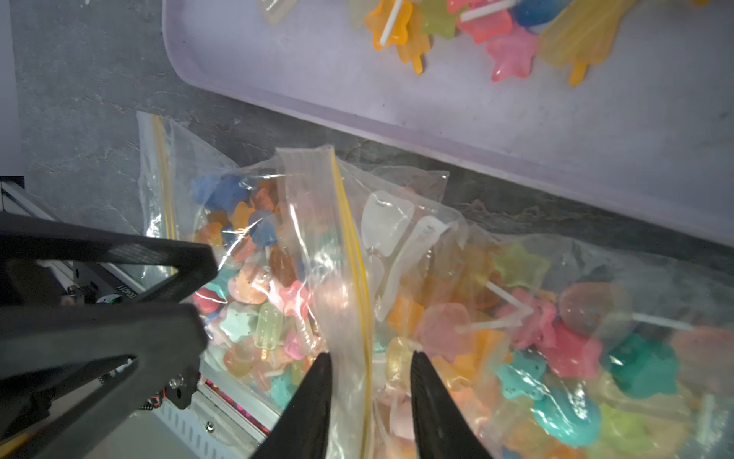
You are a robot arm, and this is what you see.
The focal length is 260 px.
The scene depth at the spot at pixel (503, 396) is 4.4 in.
Between the spot at pixel (494, 288) and the spot at pixel (503, 396), the distance is 1.8 in.
The image puts the spot at pixel (440, 171) at a depth of 5.0 in.
The camera's distance to the spot at pixel (122, 20) is greater than its distance to the spot at pixel (453, 298) by 3.8 in.
The estimated depth of the spot at pixel (559, 199) from the camera is 4.3 in.
Between the spot at pixel (453, 298) and the spot at pixel (670, 135), the distance is 3.8 in.
In camera coordinates, the spot at pixel (670, 135) has a depth of 3.7 in.
The distance between the camera and the spot at pixel (494, 288) comes out to 4.3 in.
